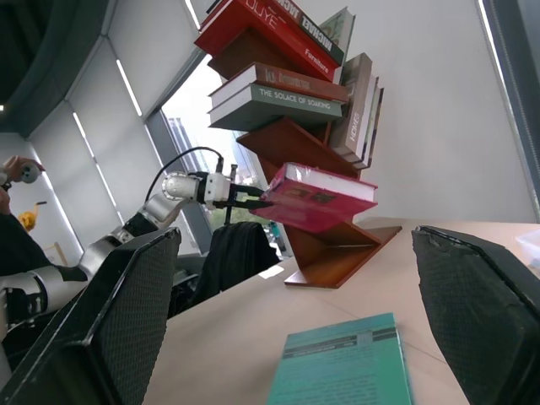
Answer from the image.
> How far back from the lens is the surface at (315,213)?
About 62.8 centimetres.
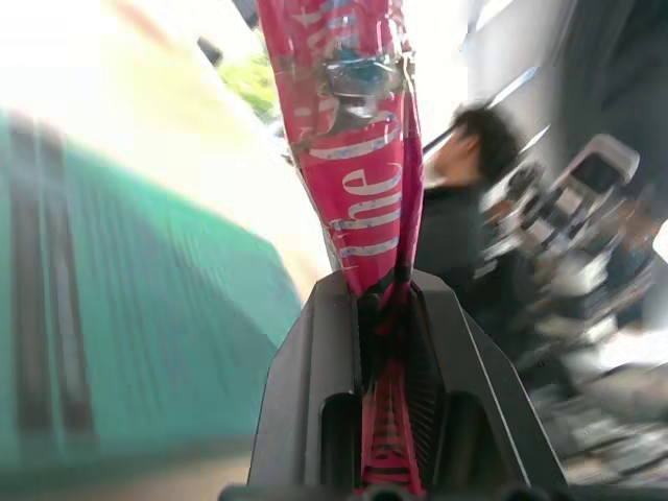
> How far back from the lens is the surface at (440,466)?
About 6.6 centimetres.
